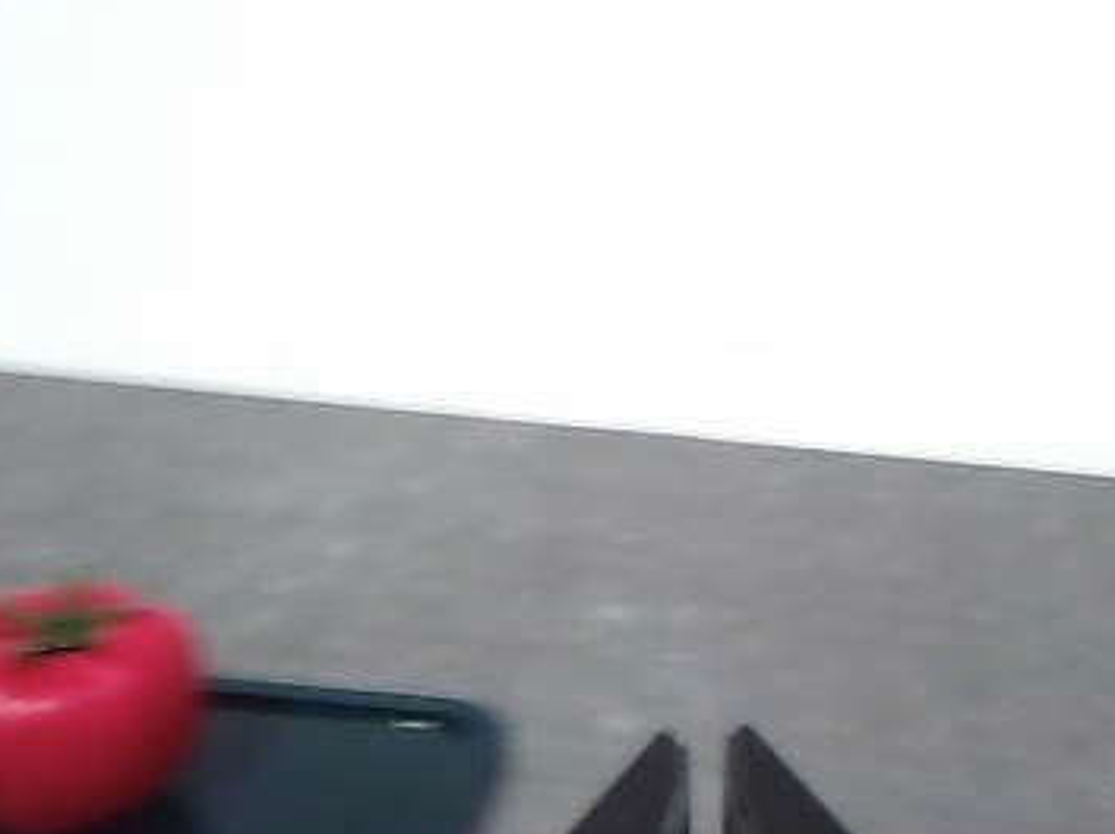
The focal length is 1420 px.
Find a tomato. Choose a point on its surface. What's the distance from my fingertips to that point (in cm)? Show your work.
Where the fingertips would meet: at (709, 780), depth: about 12.3 cm
Tomato: at (52, 702), depth: about 40.7 cm
Ahead = object depth - fingertip depth = 40.7 - 12.3 = 28.4 cm
Right of the fingertips: about -18.5 cm
Down from the fingertips: about 4.6 cm
Distance = sqrt(ahead^2 + right^2 + down^2) = sqrt(28.4^2 + (-18.5)^2 + 4.6^2) = 34.2 cm
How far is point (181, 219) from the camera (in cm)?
74.4
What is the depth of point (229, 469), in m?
0.692
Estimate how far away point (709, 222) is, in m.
0.727
